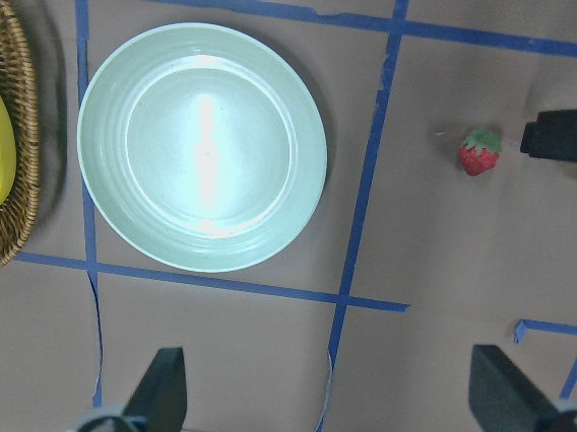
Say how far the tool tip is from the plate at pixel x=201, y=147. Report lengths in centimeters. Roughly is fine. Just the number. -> 27
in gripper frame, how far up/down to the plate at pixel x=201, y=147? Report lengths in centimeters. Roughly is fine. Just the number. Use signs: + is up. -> 7
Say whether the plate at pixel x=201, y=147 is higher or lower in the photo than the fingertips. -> higher
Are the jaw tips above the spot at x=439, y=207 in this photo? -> no
